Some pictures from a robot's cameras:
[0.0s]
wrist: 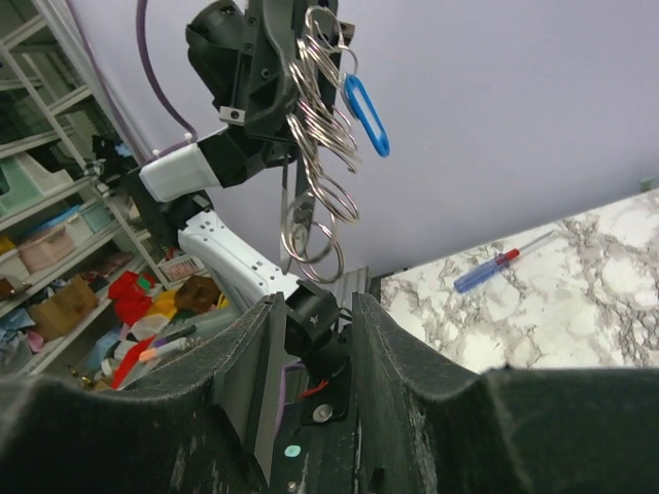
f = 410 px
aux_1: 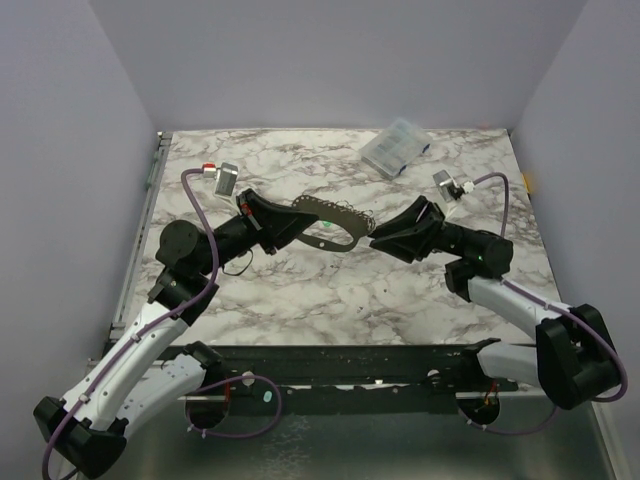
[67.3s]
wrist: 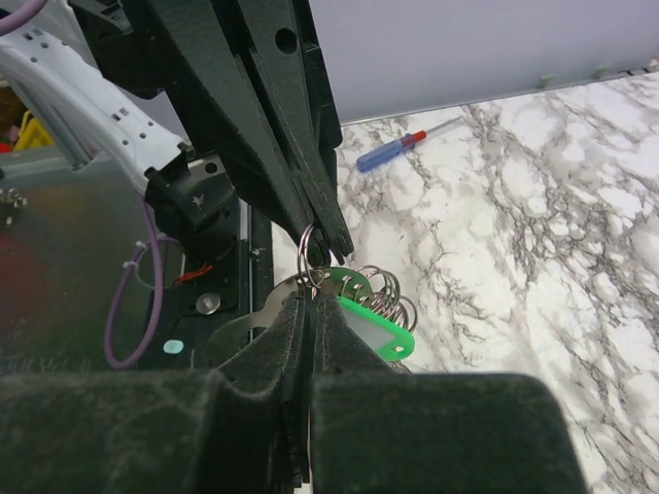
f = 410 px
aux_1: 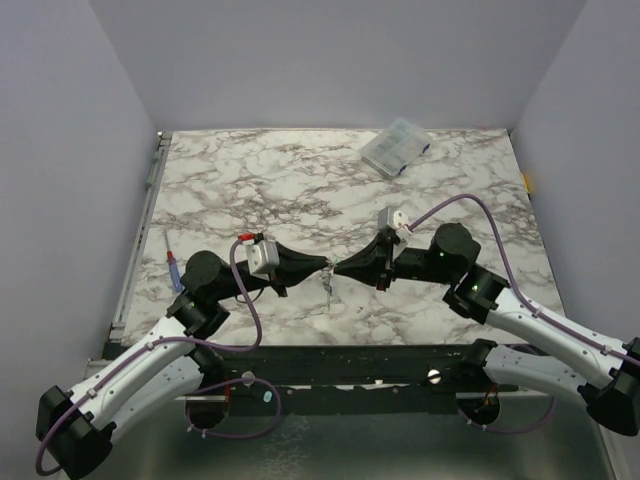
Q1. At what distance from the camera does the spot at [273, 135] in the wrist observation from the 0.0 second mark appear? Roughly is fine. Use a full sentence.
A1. The spot at [273, 135] in the wrist observation from the 0.0 second mark appears at a camera distance of 28 cm.

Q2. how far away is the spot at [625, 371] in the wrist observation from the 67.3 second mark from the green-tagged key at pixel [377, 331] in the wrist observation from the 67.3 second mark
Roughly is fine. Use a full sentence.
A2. The distance separating the green-tagged key at pixel [377, 331] in the wrist observation from the 67.3 second mark and the spot at [625, 371] in the wrist observation from the 67.3 second mark is roughly 35 cm.

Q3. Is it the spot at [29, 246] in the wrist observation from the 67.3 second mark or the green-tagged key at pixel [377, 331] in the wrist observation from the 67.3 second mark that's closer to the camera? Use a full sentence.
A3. Between the spot at [29, 246] in the wrist observation from the 67.3 second mark and the green-tagged key at pixel [377, 331] in the wrist observation from the 67.3 second mark, the one more in the foreground is the green-tagged key at pixel [377, 331] in the wrist observation from the 67.3 second mark.

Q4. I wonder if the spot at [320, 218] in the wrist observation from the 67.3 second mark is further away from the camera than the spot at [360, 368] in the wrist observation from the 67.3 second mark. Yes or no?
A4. Yes

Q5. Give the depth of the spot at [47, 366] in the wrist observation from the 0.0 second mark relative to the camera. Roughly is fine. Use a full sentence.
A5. Along the camera's viewing axis, the spot at [47, 366] in the wrist observation from the 0.0 second mark is 200 cm out.

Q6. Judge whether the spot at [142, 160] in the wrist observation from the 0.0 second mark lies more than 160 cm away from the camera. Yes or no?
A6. No

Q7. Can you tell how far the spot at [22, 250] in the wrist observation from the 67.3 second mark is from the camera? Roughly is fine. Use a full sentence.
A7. The spot at [22, 250] in the wrist observation from the 67.3 second mark is at a depth of 58 cm.

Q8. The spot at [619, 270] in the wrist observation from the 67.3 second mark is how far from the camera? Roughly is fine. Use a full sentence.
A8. From where the picture was taken, the spot at [619, 270] in the wrist observation from the 67.3 second mark is about 45 cm away.

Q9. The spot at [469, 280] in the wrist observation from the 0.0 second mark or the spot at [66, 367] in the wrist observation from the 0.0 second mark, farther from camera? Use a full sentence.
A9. For the spot at [469, 280] in the wrist observation from the 0.0 second mark versus the spot at [66, 367] in the wrist observation from the 0.0 second mark, the deeper object is the spot at [66, 367] in the wrist observation from the 0.0 second mark.

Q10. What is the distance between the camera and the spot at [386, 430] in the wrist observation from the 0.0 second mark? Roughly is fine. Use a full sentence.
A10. The spot at [386, 430] in the wrist observation from the 0.0 second mark lies at roughly 7 cm from the camera.

